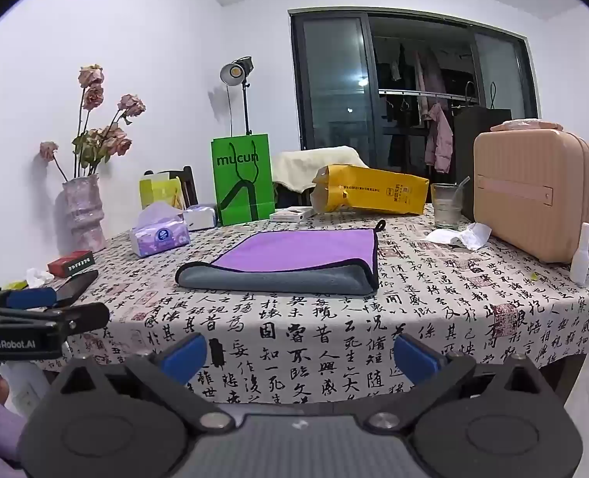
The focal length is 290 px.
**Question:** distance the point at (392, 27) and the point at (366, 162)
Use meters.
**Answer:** 1.933

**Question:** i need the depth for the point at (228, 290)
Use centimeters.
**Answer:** 39.4

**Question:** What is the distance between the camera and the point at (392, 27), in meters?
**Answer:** 2.551

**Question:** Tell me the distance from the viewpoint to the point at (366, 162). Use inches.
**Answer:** 92.3

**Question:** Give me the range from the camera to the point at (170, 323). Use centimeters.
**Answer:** 31.7

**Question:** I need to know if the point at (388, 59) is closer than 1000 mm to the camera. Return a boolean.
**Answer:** False

